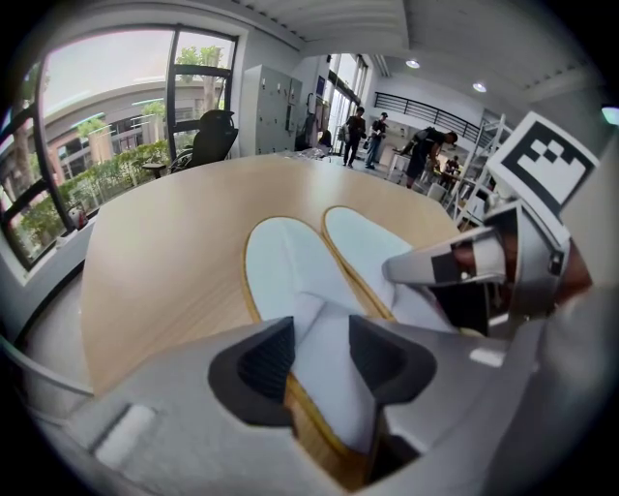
1. How far back is point 253,134 relative to point 362,202, as seen by the camera? Tell me briefly.
Around 4 feet, I think.
2. How far back is point 291,149 relative to point 313,184, as seen by the camera? Tell me briefly.
Around 6 feet, I think.
3. So how far is point 264,116 from point 362,202? Answer in a sentence.
I'd say 7 feet.
4. What is the distance between the camera and point 264,116? Tell me briefly.
Depth: 5 feet.
5. What is the depth value of point 392,118? Answer in a sentence.
Point 392,118 sits about 15 feet away.
